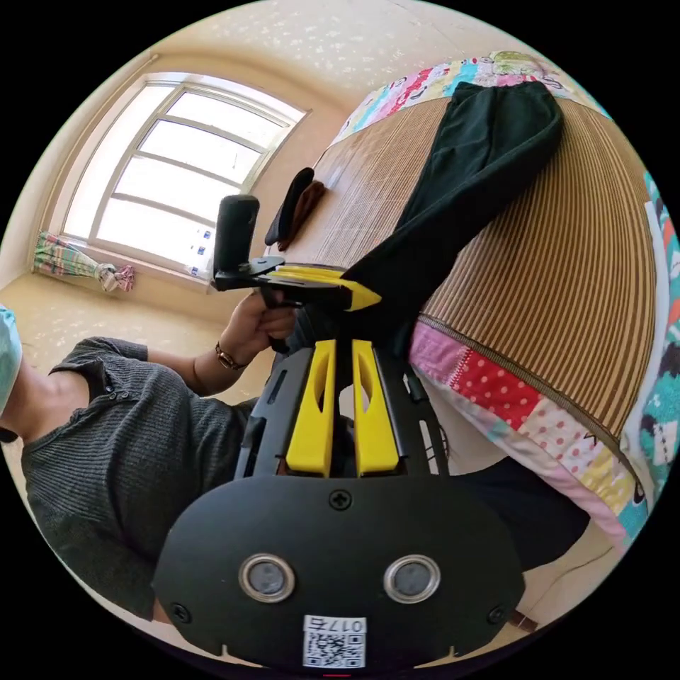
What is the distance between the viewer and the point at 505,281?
192 millimetres

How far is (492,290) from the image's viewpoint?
20.4 cm

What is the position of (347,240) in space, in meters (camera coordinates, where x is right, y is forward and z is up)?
(0.027, 0.476, 0.279)

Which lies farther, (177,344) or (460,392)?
(177,344)

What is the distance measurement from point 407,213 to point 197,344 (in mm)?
1506

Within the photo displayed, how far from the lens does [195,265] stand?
137.4 centimetres

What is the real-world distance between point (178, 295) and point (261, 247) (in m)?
0.838

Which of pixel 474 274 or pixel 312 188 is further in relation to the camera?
pixel 312 188

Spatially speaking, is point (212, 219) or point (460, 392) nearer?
point (460, 392)

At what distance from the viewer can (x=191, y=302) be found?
1449 millimetres

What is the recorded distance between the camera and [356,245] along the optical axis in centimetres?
44.0

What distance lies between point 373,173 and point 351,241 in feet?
0.866

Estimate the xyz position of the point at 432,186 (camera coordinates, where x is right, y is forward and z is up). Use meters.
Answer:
(0.189, 0.290, 0.318)

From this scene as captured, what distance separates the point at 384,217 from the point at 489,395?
1.336ft

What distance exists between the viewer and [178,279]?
4.267ft

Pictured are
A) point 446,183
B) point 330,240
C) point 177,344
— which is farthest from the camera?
point 177,344

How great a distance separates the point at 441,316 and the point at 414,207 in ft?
0.797

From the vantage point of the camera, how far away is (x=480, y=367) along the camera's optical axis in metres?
0.207

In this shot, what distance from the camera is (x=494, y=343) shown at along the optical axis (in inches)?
7.64

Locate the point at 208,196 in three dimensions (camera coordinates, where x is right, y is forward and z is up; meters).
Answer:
(-1.118, 1.208, 1.310)

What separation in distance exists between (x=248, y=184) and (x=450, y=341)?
1944 mm

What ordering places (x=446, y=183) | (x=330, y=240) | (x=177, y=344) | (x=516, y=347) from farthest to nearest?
(x=177, y=344), (x=330, y=240), (x=446, y=183), (x=516, y=347)

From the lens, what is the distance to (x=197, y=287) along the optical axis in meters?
1.417
